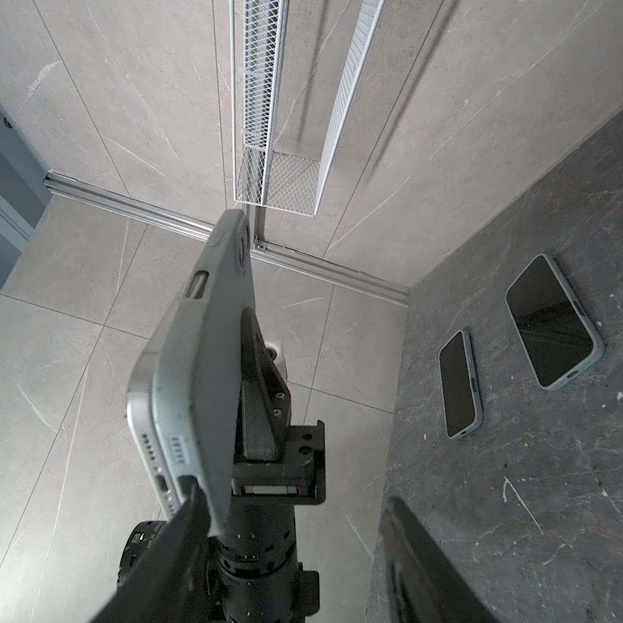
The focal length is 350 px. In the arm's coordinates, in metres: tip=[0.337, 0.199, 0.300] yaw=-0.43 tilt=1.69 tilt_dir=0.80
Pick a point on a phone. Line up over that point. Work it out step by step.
Phone: at (140, 410)
Where the gripper would land: (290, 511)
Offset right in the picture ~ 0.013 m (as if seen from straight overhead; perspective puts the point's pixel left of the landing spot)
Offset up in the picture ~ 0.000 m
Picture right, in the arm's axes = (cos(yaw), sin(yaw)) = (cos(-0.43), sin(-0.43)) = (0.909, -0.417)
Picture up, in the arm's axes = (-sin(yaw), cos(yaw)) = (0.417, 0.909)
Move = offset right * picture right + offset up * picture up = 0.013 * (0.909, -0.417) + 0.000 * (0.417, 0.909) = (0.012, -0.005) m
Goal = tip + move = (0.337, 0.199) + (0.012, -0.005) = (0.349, 0.194) m
Distance to move = sqrt(0.012**2 + (-0.005)**2) = 0.013 m
Lined up to begin with (within 0.02 m)? 0.013 < 0.02, so yes
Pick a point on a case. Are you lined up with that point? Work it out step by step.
Case: at (205, 323)
Where the gripper would land: (290, 511)
Offset right in the picture ~ 0.034 m (as if seen from straight overhead; perspective puts the point's pixel left of the landing spot)
Offset up in the picture ~ 0.024 m
Picture right, in the arm's axes = (cos(yaw), sin(yaw)) = (cos(-0.43), sin(-0.43)) = (0.909, -0.417)
Picture up, in the arm's axes = (-sin(yaw), cos(yaw)) = (0.417, 0.909)
Move = offset right * picture right + offset up * picture up = 0.034 * (0.909, -0.417) + 0.024 * (0.417, 0.909) = (0.041, 0.008) m
Goal = tip + move = (0.337, 0.199) + (0.041, 0.008) = (0.378, 0.207) m
Distance to move = sqrt(0.041**2 + 0.008**2) = 0.042 m
Lined up (within 0.02 m)? 0.042 >= 0.02, so no
